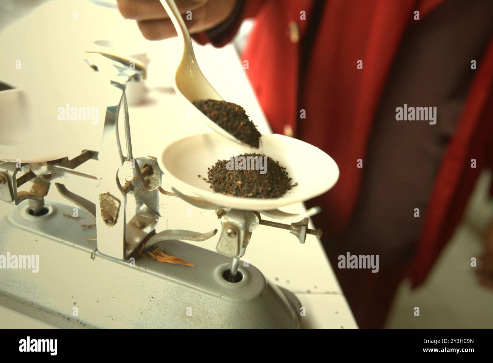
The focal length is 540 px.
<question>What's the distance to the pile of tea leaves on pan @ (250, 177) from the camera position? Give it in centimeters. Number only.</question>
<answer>32.2</answer>
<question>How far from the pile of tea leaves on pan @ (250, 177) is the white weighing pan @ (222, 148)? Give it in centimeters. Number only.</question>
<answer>4.1</answer>
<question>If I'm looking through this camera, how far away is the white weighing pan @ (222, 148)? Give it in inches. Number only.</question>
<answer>13.9</answer>
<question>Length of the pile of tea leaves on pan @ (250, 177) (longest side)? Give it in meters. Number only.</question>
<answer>0.054</answer>
